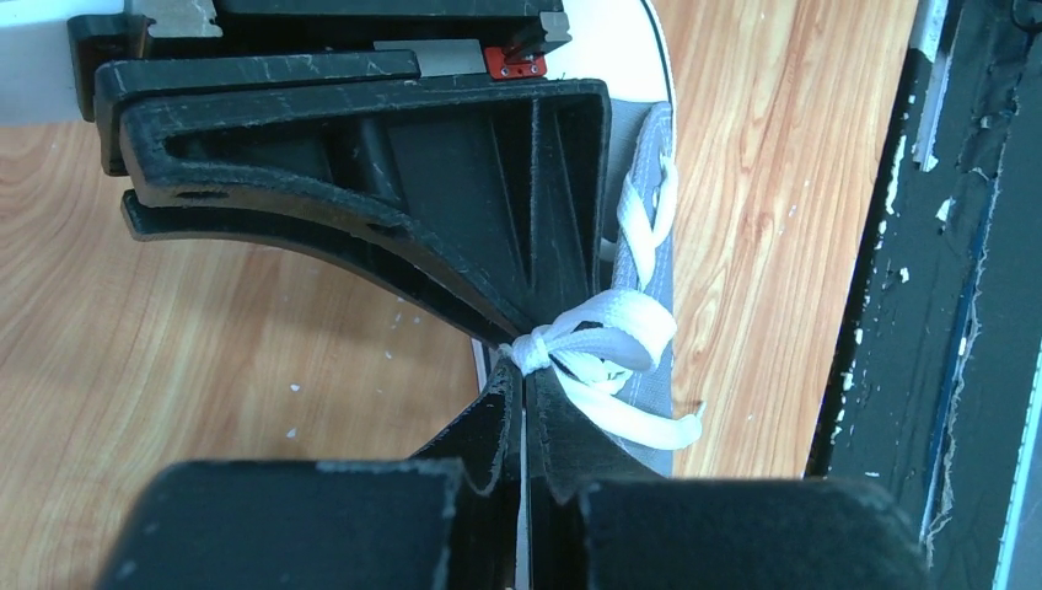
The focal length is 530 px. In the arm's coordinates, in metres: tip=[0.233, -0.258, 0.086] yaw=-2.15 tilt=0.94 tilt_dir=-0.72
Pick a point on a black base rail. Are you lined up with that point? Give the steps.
Black base rail: pixel (971, 307)
Spot straight below the gripper: (490, 347)
Gap right in the image ≈ 0.260 m
Gap up in the image ≈ 0.022 m
Image right, in the arm's axes = (cos(yaw), sin(yaw)) = (cos(-2.15), sin(-2.15)) = (-0.547, -0.837)
Image up, in the arm's axes = (-sin(yaw), cos(yaw)) = (0.837, -0.547)
Move = gap right × image right + gap up × image up = 0.260 × (-0.547, -0.837) + 0.022 × (0.837, -0.547) = (-0.124, -0.230) m
Target = tip + move = (0.233, -0.258) + (-0.124, -0.230) = (0.109, -0.488) m
Distance to move = √((-0.124)² + (-0.230)²) = 0.261 m
Lined up (within 0.02 m)? 0.261 ≥ 0.02, so no
